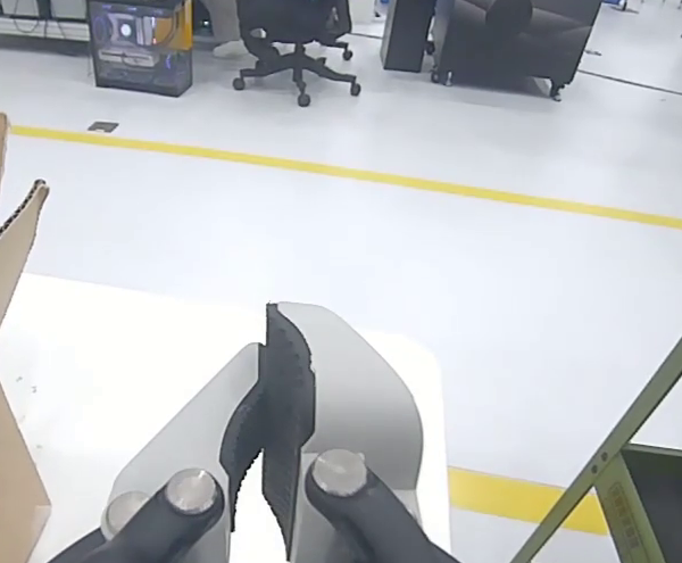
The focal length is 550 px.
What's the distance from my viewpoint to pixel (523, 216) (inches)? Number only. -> 85.5
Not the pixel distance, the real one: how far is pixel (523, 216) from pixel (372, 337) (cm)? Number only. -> 176.1
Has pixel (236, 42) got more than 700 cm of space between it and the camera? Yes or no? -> No
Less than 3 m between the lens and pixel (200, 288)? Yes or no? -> Yes
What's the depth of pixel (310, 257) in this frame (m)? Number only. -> 1.773
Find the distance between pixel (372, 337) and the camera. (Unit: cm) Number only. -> 55.8
